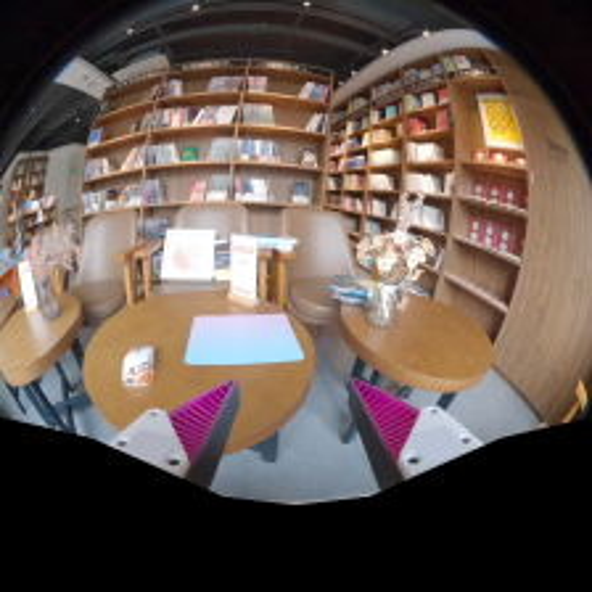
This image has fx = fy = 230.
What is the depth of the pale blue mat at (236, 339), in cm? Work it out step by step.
Actual span ≈ 26.7 cm
Edge pixels: (188, 339), (297, 339)
Span in pixels = 297 - 188 = 109 px
Distance = focal length · actual span / span in pixels = 230 · 26.7 / 109 = 56.3 cm
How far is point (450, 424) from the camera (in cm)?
7.6
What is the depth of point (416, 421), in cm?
8.9
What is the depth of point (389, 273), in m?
0.591
